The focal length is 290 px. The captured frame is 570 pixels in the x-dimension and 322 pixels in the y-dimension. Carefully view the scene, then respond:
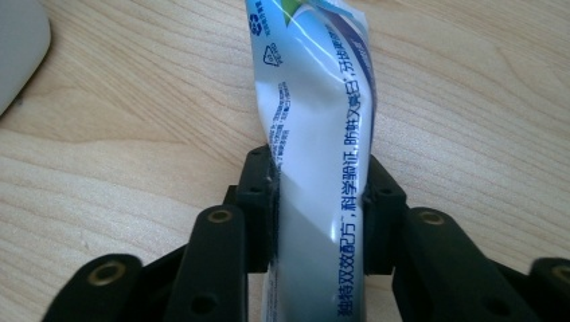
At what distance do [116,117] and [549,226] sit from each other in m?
0.178

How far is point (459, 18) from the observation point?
12.4 cm

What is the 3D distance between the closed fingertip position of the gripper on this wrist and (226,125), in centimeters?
4.0

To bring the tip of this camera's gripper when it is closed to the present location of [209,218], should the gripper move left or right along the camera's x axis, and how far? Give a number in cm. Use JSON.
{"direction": "left", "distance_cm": 2.7}

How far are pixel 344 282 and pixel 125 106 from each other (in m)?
0.111

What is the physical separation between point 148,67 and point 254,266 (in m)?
0.098

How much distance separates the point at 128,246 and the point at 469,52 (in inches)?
6.33

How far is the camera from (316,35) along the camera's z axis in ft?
0.247

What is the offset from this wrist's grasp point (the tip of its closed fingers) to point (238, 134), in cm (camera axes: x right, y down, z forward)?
(-2.8, -1.7, 0.8)

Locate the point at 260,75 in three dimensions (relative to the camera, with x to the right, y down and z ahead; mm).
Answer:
(-7, -24, 84)

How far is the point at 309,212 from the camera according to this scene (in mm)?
74

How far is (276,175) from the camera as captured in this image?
0.264 feet

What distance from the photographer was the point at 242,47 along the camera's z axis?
0.125m

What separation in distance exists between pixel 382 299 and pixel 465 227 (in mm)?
43

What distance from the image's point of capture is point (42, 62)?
128 millimetres

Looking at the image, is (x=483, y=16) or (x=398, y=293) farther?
(x=483, y=16)

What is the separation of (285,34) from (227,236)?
2.10 inches

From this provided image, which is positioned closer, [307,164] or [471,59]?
[307,164]

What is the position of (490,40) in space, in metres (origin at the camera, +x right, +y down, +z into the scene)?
(0.087, -0.051, 0.122)

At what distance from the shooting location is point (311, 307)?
7.1 cm

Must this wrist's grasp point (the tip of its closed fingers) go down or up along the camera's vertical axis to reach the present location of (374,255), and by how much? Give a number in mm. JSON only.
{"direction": "down", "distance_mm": 18}

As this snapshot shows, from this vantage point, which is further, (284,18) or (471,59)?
(471,59)

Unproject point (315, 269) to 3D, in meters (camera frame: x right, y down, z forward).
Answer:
(0.008, 0.027, 0.072)

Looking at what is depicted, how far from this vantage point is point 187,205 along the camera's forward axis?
4.60 inches

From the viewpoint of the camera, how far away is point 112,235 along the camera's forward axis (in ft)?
0.382
